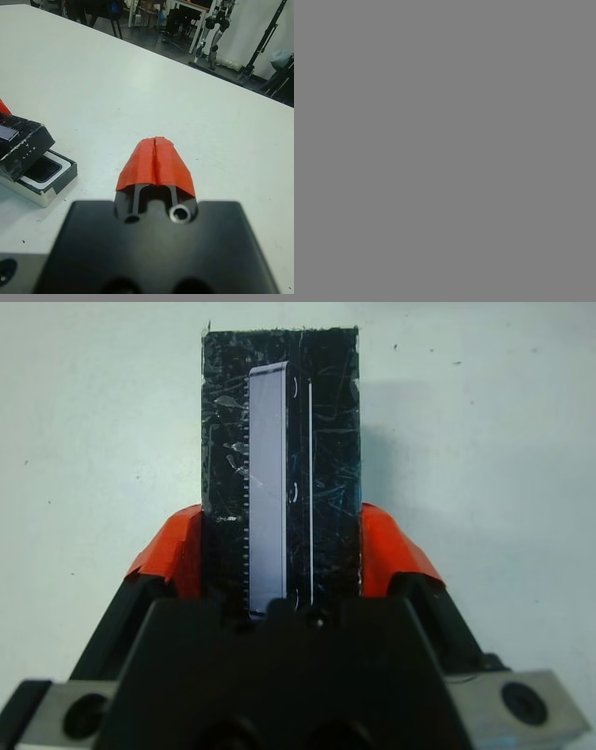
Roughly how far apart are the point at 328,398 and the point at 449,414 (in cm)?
6.8

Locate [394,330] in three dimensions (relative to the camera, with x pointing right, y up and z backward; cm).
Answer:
(6.1, 10.9, -14.7)

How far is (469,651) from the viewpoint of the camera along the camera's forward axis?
0.061m

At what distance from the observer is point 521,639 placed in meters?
0.106

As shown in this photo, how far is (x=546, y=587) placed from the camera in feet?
0.354

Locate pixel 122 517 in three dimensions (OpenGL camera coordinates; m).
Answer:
(-0.086, 0.011, -0.154)

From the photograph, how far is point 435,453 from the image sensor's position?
0.128m

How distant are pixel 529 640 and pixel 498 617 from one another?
1.3 centimetres

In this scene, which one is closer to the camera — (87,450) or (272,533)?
(272,533)

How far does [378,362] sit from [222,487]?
0.357 ft

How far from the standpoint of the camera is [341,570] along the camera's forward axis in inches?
4.03

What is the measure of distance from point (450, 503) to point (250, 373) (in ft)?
0.327

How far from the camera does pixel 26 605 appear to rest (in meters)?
0.153

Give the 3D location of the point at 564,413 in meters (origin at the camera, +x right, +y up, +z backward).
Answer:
(0.128, 0.055, -0.121)

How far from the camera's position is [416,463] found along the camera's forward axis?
12.9 cm

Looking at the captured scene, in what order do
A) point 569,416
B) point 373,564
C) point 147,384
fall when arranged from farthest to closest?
point 147,384 > point 569,416 > point 373,564

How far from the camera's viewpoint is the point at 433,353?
14.0cm

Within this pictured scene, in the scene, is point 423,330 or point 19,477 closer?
point 423,330

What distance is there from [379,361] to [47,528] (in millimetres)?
207

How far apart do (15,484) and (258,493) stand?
17.6 cm

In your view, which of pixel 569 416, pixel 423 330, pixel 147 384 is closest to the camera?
pixel 569 416

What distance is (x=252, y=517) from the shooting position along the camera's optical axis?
10.6cm

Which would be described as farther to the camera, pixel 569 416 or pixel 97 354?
pixel 97 354
